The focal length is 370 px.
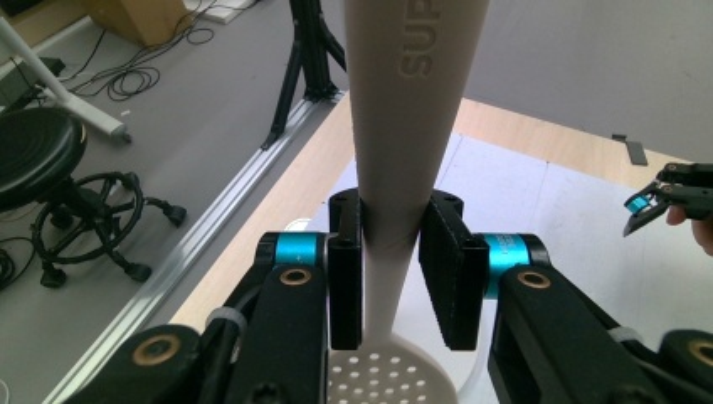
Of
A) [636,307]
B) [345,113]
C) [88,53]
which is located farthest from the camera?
[88,53]

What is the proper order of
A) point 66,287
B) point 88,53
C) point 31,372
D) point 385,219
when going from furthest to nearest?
point 88,53, point 66,287, point 31,372, point 385,219

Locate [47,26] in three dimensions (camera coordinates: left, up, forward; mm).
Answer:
(1635, 933, 1921)

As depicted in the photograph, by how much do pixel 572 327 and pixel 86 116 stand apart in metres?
1.841

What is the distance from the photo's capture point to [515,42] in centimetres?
171.5

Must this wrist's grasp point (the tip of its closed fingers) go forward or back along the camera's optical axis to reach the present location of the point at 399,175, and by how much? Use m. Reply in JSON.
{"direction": "back", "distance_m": 0.029}

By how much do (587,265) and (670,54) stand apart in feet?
5.900

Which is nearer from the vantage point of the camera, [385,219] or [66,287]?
[385,219]

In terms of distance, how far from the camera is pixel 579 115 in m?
1.439

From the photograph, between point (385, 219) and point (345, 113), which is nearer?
point (385, 219)

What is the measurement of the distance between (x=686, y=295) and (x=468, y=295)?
18.69 inches

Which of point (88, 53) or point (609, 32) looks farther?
point (88, 53)

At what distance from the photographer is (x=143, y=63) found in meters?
1.772

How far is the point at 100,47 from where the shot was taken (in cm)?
186.5

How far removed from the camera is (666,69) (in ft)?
5.122

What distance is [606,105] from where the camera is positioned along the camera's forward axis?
146.2 centimetres

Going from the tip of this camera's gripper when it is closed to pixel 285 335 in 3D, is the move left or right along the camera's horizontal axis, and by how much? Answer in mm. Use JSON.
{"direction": "left", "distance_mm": 20}

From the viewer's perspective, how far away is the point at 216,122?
4.964ft

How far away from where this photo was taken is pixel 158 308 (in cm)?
108.0

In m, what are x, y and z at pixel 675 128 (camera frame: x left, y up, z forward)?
(-1.208, 0.279, 1.374)

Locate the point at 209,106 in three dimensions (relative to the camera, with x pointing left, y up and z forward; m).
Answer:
(0.635, 0.411, 1.568)

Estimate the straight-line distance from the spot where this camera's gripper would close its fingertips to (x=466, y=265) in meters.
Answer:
0.041

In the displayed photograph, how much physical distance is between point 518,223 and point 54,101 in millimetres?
1974

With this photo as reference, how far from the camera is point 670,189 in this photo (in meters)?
0.313

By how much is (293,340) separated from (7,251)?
5.418 feet

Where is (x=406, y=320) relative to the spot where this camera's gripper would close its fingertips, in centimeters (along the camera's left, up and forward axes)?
(-4.3, -11.8, 27.4)

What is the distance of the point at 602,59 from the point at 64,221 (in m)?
2.229
